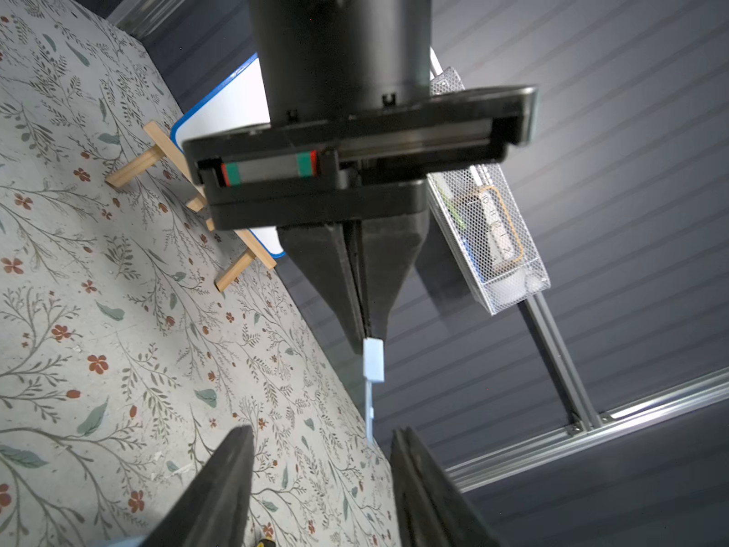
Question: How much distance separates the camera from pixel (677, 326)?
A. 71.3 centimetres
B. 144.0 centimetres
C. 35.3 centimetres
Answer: A

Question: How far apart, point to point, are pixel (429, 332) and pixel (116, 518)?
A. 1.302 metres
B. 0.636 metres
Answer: B

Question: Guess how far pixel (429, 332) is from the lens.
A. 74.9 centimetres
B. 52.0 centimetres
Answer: A

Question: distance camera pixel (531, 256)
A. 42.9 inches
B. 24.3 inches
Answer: B

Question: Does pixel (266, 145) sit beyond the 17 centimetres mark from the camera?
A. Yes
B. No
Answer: B

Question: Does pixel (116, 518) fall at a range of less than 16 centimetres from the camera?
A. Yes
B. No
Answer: B

